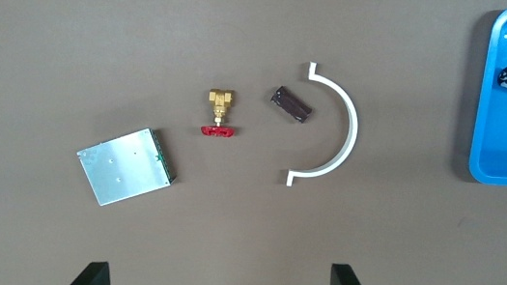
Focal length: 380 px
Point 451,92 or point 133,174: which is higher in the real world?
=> It's point 133,174.
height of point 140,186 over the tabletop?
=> Its height is 3.7 centimetres.
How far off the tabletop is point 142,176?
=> It's 3.7 centimetres up.
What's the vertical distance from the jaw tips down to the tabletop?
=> The tips are 45.7 centimetres up.
